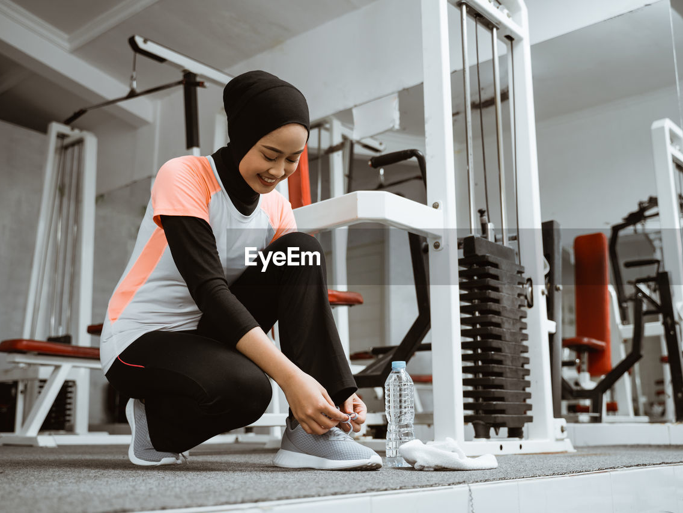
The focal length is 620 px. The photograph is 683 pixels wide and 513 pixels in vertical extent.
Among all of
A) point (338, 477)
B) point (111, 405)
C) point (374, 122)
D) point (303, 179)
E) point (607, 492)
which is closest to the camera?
point (338, 477)

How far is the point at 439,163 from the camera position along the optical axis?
1637 millimetres

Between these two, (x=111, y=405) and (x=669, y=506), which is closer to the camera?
(x=669, y=506)

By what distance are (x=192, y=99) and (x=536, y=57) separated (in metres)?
1.72

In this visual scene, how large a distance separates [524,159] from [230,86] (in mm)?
1244

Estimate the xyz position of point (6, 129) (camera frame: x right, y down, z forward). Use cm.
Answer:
(-270, -102, 500)

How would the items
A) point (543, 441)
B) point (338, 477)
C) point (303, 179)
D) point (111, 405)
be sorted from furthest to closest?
1. point (111, 405)
2. point (303, 179)
3. point (543, 441)
4. point (338, 477)

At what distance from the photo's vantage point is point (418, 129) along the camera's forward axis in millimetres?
3375

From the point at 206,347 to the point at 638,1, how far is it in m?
2.62

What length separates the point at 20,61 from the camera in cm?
407

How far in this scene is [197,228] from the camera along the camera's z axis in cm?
109

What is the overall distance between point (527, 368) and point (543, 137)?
120 cm

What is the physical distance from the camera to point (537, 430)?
1897 millimetres

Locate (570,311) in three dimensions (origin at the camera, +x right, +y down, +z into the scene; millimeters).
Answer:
(1155, 275, 3126)

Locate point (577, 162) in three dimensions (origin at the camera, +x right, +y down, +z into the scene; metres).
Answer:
(1.04, -0.41, 2.73)

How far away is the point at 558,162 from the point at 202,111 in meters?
2.60

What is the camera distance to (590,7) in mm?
2876

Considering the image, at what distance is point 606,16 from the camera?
282cm

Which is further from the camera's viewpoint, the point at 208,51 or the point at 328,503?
the point at 208,51

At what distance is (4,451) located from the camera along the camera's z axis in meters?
2.00

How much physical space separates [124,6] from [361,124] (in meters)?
1.67

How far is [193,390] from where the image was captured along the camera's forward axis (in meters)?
1.09
